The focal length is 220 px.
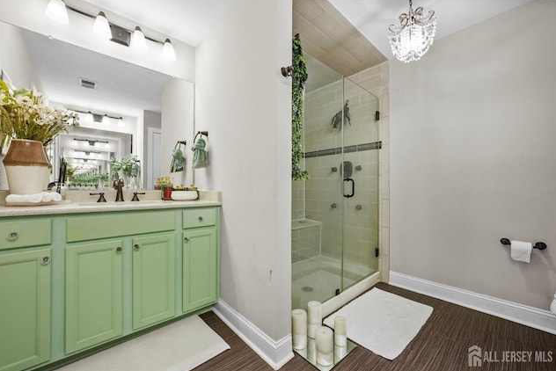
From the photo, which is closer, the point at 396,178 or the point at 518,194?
the point at 518,194

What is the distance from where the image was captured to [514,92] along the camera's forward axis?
180 cm

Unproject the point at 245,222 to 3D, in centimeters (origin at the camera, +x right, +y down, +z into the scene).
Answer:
(-23, 27, 162)

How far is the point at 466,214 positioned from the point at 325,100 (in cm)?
171

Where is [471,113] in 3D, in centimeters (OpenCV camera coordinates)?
(175, -65, 200)

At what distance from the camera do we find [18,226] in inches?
44.2

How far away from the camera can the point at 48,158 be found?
5.23ft

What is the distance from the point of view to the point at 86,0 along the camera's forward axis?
173 centimetres

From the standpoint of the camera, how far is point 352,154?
8.17 ft

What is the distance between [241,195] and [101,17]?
5.83ft

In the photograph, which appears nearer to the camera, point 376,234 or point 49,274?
point 49,274

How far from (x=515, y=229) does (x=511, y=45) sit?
1.52m

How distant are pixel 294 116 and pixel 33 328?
76.7 inches

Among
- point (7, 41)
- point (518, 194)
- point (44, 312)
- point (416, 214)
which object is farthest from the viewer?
point (416, 214)

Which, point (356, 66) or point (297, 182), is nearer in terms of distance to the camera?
point (297, 182)

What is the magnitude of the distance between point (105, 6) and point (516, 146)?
351cm

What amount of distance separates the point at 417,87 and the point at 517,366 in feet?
7.67

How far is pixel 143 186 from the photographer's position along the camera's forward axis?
206cm

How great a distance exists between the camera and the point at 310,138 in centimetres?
228

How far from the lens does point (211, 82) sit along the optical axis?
6.71ft

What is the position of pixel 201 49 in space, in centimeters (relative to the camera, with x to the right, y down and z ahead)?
(-77, -137, 225)

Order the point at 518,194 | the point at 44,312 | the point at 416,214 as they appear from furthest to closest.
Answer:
the point at 416,214 → the point at 518,194 → the point at 44,312

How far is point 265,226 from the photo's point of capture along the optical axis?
4.76 feet
